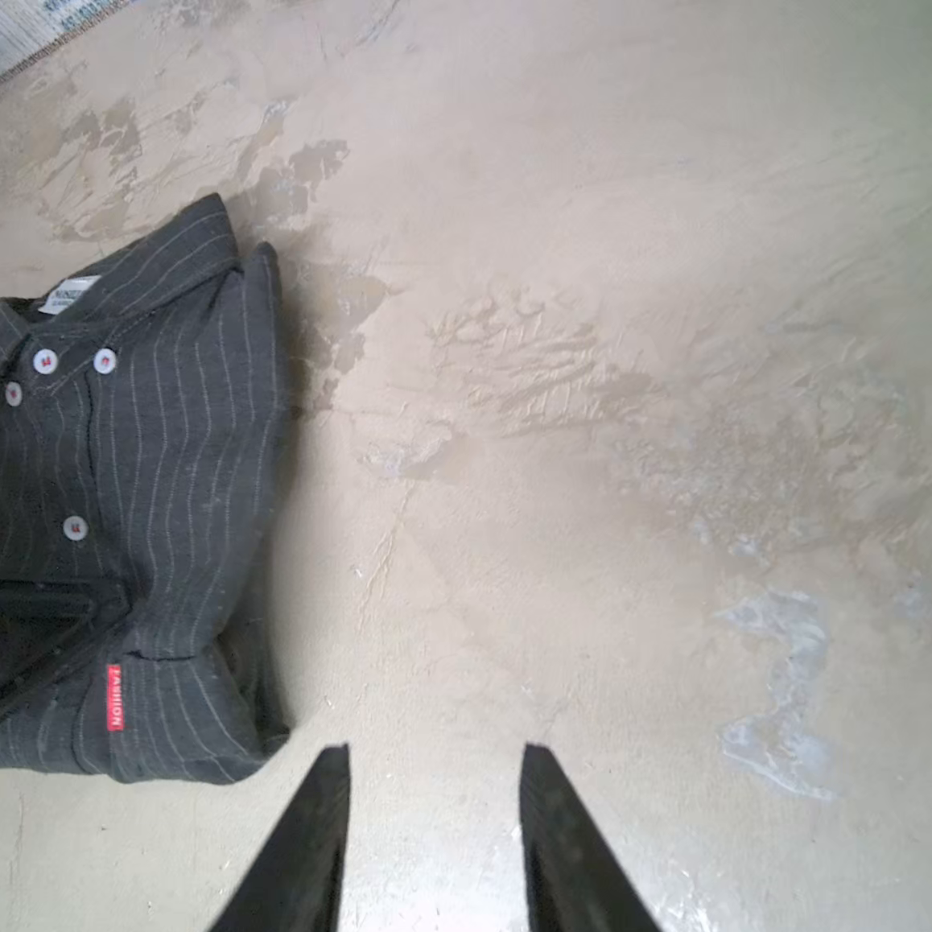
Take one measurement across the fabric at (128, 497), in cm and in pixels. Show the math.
Actual size ≈ 22.6 cm
Edges: (119, 251), (139, 780)
Size in pixels = √((139 − 119)² + (780 − 251)²) = 529 px
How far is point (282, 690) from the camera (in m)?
0.244
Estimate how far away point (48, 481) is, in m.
0.268
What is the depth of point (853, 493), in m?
0.177
